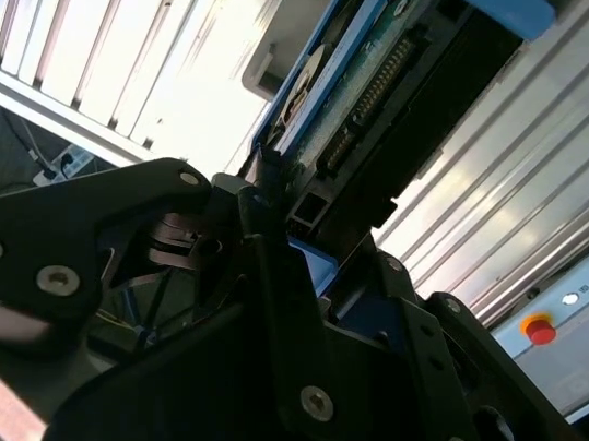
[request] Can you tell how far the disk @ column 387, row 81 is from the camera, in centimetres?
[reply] 11.4 centimetres
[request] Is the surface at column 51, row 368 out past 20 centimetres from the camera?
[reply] no
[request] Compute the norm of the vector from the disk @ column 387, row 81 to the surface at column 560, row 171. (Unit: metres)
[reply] 0.437 metres
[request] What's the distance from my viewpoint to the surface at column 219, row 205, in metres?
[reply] 0.117 metres
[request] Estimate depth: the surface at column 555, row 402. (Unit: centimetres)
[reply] 61.7 centimetres
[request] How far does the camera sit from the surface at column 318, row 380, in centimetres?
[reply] 7.2 centimetres
